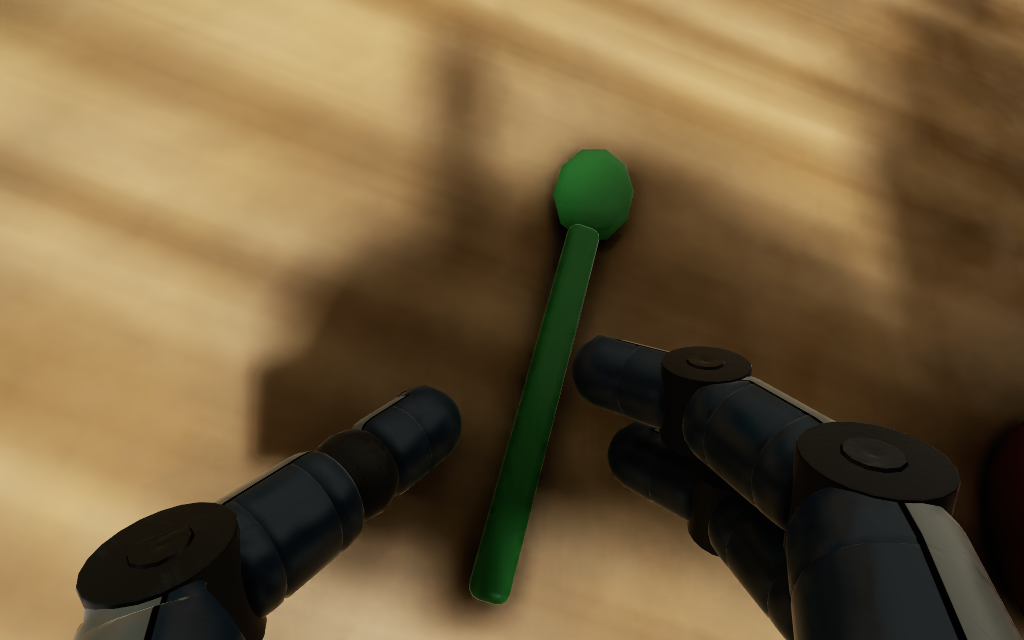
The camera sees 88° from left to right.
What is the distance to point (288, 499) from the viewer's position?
87 millimetres

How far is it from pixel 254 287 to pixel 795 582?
0.454ft

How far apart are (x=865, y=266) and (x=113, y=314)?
23.0cm

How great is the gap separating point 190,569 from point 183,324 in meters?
0.085

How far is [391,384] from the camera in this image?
0.142 m

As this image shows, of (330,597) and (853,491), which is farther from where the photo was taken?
(330,597)

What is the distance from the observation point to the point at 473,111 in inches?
6.95

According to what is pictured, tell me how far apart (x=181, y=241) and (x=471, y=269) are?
8.0 cm

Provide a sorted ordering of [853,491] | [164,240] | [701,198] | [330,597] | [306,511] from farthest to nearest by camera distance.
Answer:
[701,198] → [164,240] → [330,597] → [306,511] → [853,491]

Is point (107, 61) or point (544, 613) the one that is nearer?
point (544, 613)

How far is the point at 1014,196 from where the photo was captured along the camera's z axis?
0.206 m

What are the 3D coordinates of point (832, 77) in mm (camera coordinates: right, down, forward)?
(128, -97, 211)

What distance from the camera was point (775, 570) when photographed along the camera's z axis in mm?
85

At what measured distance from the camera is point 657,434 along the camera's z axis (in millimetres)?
119

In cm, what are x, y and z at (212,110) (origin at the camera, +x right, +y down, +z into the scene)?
(-9.1, -6.4, 16.1)

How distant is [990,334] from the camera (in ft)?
0.596

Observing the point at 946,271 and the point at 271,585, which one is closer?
the point at 271,585

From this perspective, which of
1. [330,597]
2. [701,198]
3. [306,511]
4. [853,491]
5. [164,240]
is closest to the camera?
[853,491]

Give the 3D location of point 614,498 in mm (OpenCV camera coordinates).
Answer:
(27, 48, 142)

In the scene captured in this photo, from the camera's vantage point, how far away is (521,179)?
0.171 meters

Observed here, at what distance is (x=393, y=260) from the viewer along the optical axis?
154 millimetres

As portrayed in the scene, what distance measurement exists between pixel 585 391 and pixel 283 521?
0.062m

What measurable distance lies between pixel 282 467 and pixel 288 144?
108 millimetres
